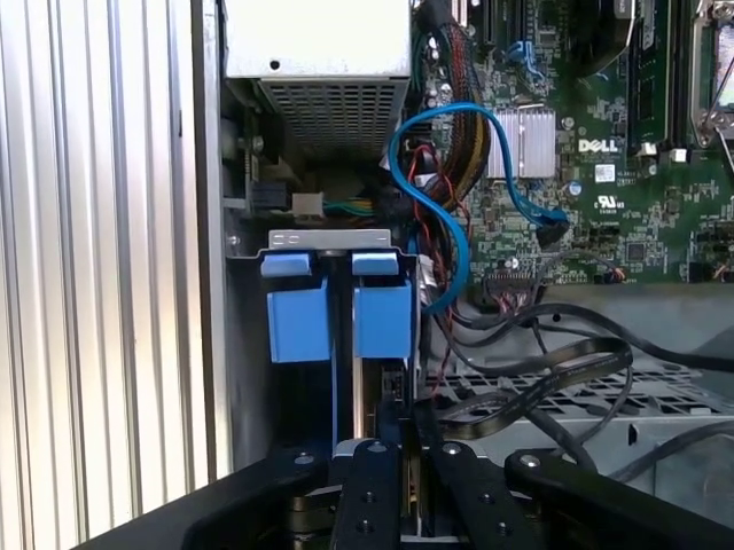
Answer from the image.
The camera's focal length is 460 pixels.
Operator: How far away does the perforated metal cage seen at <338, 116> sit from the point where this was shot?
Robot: Somewhere near 19.5 centimeters.
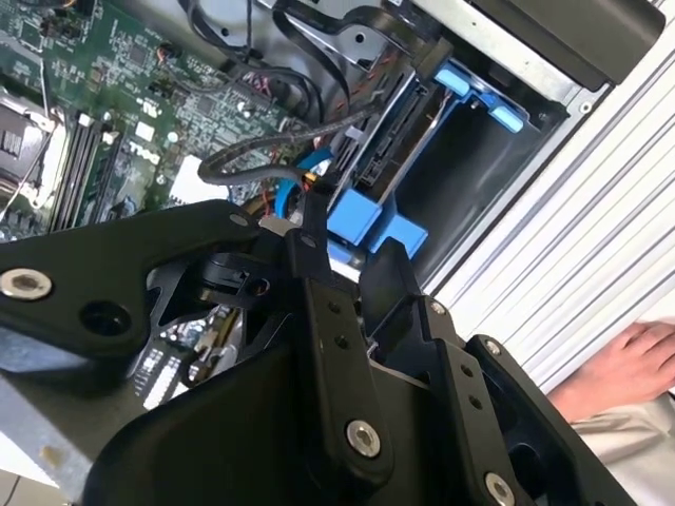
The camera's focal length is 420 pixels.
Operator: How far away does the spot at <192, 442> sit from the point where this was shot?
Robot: Somewhere near 6.1 centimeters.
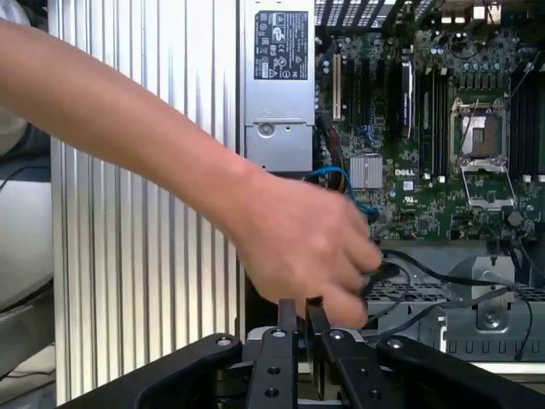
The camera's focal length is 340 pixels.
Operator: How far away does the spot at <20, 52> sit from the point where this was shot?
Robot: Somewhere near 23.8 centimeters.
